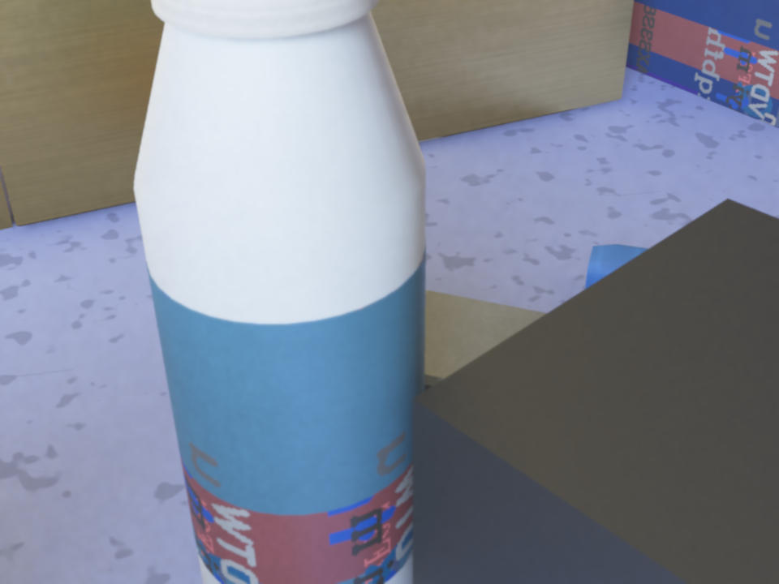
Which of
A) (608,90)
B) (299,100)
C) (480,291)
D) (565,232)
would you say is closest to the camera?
(299,100)

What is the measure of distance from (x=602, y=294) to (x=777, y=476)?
4.6cm

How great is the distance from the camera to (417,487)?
0.160 metres

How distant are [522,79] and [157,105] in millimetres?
233

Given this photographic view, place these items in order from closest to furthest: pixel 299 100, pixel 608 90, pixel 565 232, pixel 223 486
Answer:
pixel 299 100 < pixel 223 486 < pixel 565 232 < pixel 608 90

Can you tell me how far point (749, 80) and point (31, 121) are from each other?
0.785 feet

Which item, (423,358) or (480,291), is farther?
(480,291)

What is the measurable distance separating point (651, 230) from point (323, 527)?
17.4 cm

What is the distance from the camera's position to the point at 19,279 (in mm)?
286

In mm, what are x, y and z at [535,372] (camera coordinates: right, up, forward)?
(22, -12, 156)

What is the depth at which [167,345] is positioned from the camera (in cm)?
15.4

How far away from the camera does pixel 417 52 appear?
32.9cm

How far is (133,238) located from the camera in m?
0.303

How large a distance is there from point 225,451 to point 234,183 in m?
0.046

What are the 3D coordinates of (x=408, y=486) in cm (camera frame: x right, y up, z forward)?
(0.3, -3.3, 17.3)

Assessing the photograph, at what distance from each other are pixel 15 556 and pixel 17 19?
5.73 inches

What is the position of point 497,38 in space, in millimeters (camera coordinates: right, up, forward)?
(36, 84, 338)

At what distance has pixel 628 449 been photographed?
0.465ft

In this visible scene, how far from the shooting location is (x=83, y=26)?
0.282m

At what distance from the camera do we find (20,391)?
24.6cm

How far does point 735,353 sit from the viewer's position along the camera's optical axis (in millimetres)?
159

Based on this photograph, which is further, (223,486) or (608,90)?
(608,90)
